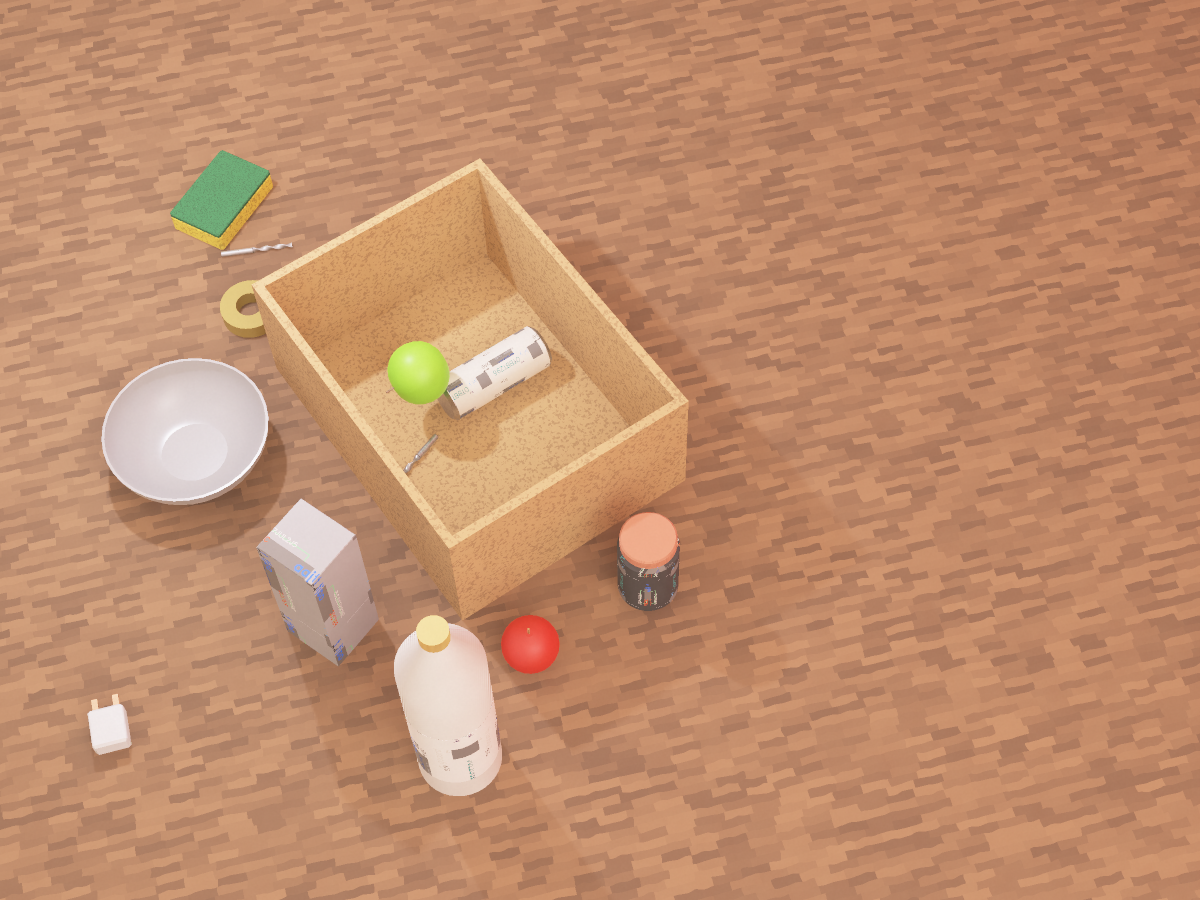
checking depth order, the bottle at <449, 706> or the sponge at <221, 199> nearer the camera? -> the bottle
What's the depth to the surface at <862, 727>? -> 2.02 meters
How far is the surface at <385, 406> from where the picture was taken? -> 2.22 meters
I'd like the distance from the camera to the surface at <1091, 110>. -> 2.43 meters
Depth reading at the surface at <361, 387>? -> 2.24 meters
The surface at <151, 451> is how far from the camera? -> 2.19 meters
